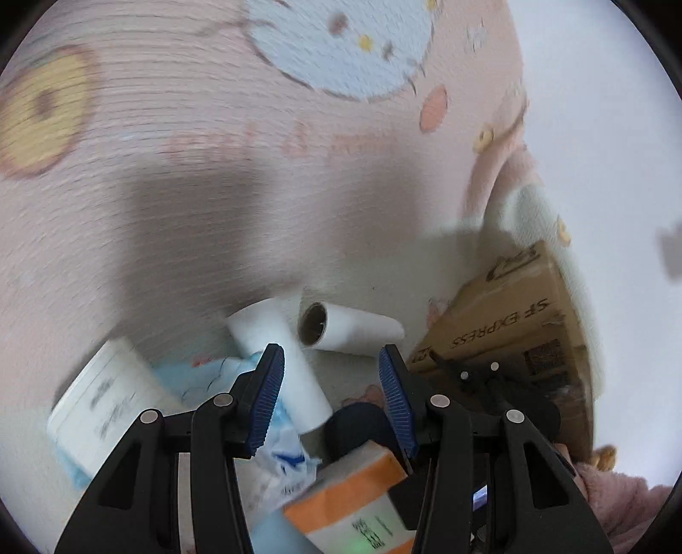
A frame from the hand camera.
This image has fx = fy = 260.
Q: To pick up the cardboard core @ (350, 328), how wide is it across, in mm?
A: 43
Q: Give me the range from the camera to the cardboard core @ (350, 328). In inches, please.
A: 8.8
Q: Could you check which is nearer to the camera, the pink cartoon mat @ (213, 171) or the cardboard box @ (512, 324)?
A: pink cartoon mat
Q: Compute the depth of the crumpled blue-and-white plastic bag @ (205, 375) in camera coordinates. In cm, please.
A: 13.9
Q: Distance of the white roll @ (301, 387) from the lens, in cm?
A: 17.4
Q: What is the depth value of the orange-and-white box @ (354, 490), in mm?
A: 131
